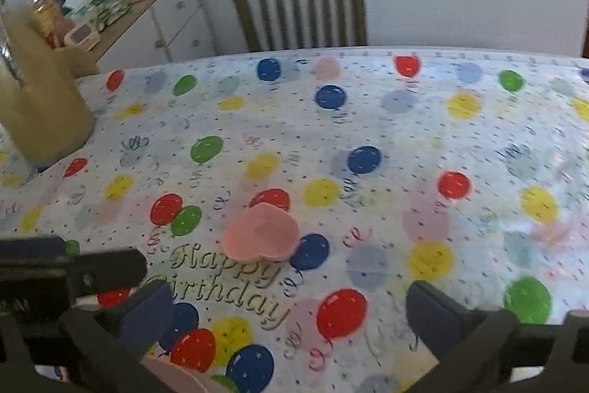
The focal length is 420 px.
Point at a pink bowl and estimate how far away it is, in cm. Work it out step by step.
Location: (264, 232)
Edges: (224, 233), (299, 231)
Size in the image = √((299 − 224)² + (233 − 231)²) = 75 px
Real size ≈ 7.7 cm
Depth = focal length × real size ÷ size in the image = 420 × 7.7 ÷ 75 = 43.1 cm
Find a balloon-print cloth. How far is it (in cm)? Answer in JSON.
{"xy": [532, 186], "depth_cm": 40.8}
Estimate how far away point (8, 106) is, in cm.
51.7
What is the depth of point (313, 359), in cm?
33.1
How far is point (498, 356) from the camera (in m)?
0.07
